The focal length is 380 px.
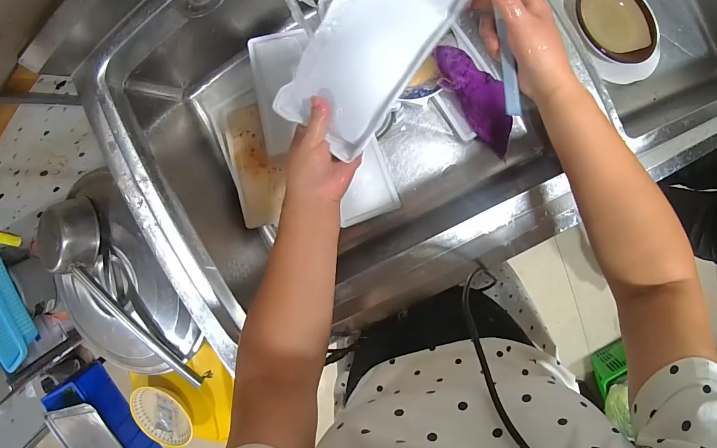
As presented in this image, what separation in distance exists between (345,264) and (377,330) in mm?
288

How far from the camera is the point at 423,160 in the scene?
0.625m

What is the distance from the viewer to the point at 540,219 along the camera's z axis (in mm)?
422

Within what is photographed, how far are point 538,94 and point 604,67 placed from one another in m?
0.399

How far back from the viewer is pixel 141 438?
1085 mm

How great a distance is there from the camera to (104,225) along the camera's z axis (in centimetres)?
62.4

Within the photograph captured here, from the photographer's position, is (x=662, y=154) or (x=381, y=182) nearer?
(x=662, y=154)

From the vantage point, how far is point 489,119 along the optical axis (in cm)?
57.1

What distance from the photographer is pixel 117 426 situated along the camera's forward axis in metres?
1.024

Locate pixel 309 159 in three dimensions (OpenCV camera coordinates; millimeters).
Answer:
(-49, -66, 382)

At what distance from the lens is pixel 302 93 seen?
39.1 cm

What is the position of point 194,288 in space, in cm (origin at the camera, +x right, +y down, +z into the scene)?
(-22.1, 8.1, 47.6)

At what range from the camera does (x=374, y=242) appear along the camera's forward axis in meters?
0.696

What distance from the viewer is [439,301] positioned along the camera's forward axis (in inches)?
17.57

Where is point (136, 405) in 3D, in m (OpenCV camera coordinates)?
(-0.667, 0.510, 0.899)

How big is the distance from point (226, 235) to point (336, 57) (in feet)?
1.165

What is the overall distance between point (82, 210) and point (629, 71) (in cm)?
102.5

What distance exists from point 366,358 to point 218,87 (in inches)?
21.13

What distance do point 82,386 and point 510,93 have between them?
1422mm
